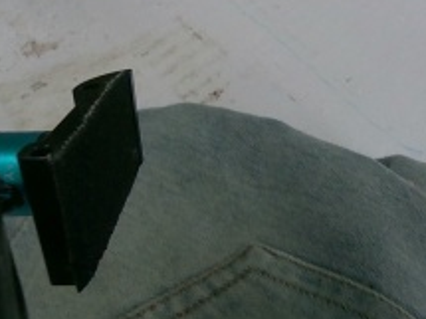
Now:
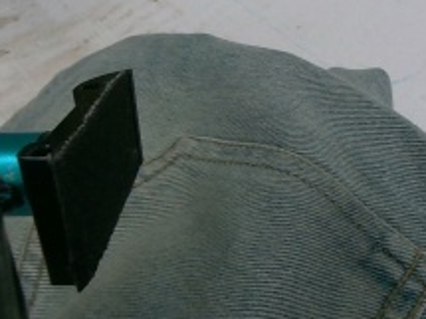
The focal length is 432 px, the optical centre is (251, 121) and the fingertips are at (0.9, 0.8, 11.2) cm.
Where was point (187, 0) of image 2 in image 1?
[233, 40]
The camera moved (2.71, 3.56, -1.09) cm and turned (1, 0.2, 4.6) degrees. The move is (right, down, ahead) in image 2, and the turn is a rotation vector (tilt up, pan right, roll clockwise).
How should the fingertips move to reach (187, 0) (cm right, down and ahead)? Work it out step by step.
In image 1: (233, 40)
Lens distortion: small
Corrected for the turn = (233, 40) rotated by (-1, -0.2, -4.6) degrees = (225, 50)
Shift in y = 50 - 0 = 50 px
Pixels from centre = 50 - 121 = -71 px
Depth = (focal length * move down - pixels from centre * move ahead) / shift = (432 * 3.56 - (-71) * (-1.09)) / 50 = (1537.92 - 77.39) / 50 = 1460.53 / 50 = 29.2 cm
Right of the camera = (x - centre x) * depth / focal length = (187 - 251) * 29.2 / 432 = -4.3 cm
Down from the camera = (y - centre y) * depth / focal length = (0 - 121) * 29.2 / 432 = -8.2 cm
Offset = (right, down, depth) - fingertips = (-4.3, -8.2, 29.2) - (0.9, 0.8, 11.2) = (-5.2, -9.0, 18.0) cm
Would closing now pinch that exact spot? no
